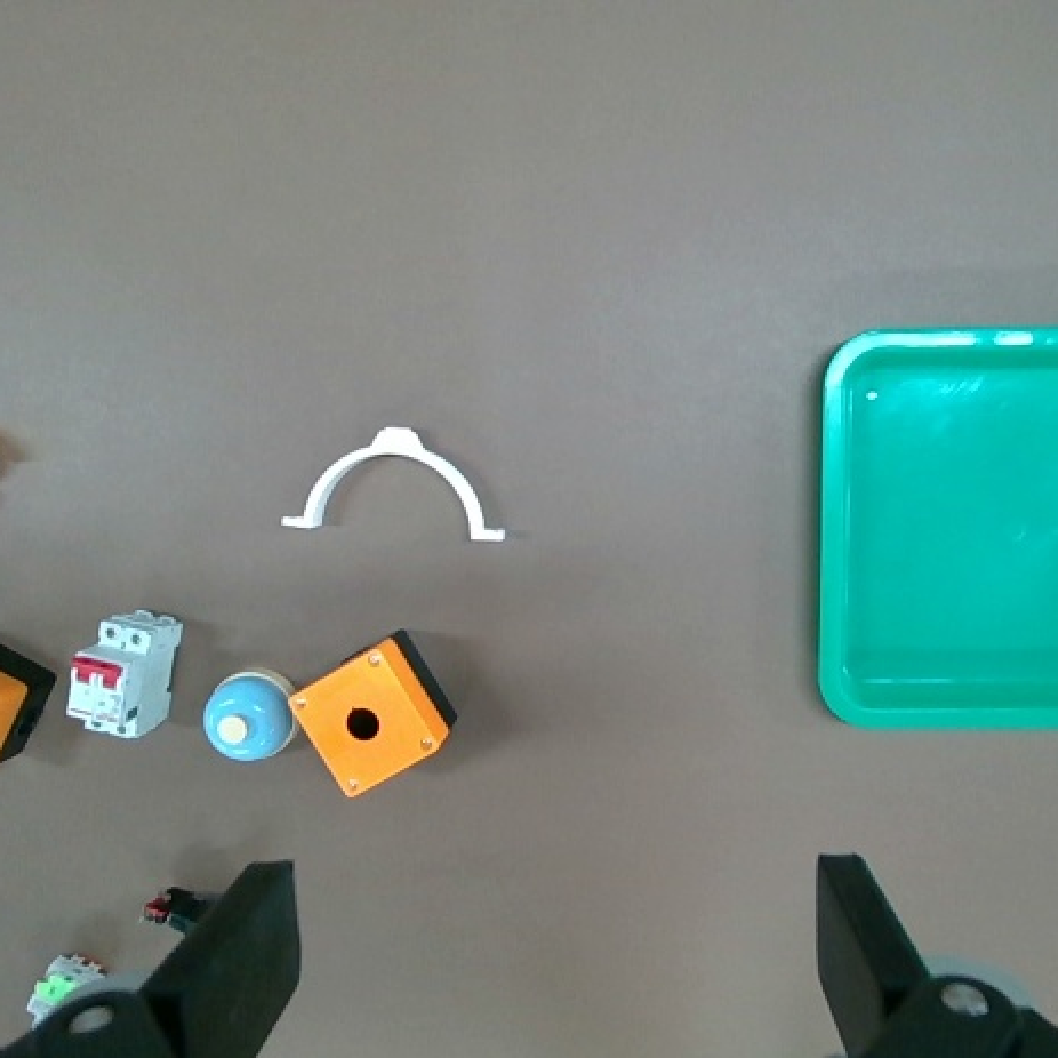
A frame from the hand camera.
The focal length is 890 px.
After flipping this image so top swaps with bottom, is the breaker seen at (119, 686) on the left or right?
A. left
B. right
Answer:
A
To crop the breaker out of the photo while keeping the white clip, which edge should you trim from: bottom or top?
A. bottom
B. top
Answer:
A
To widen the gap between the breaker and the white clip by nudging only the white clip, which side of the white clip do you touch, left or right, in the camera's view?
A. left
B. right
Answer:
A
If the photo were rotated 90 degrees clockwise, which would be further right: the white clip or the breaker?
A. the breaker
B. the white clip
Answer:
B
